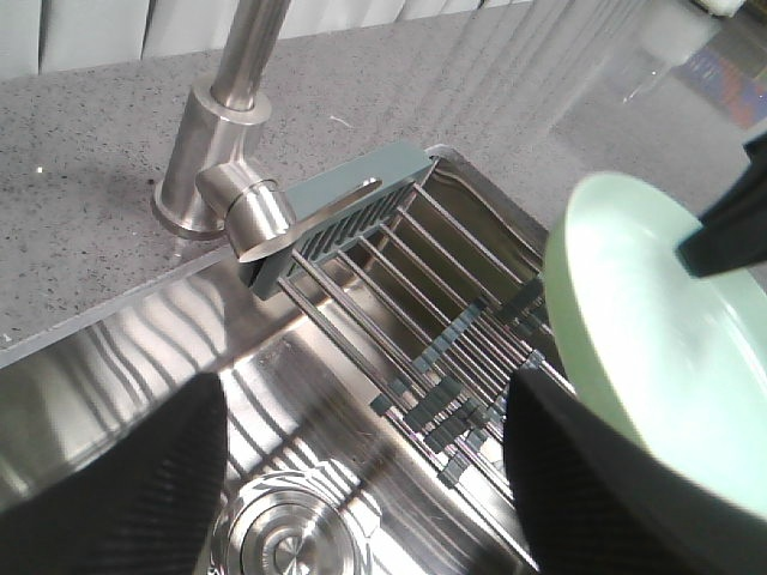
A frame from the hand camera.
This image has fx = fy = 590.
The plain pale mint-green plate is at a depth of 303 mm.
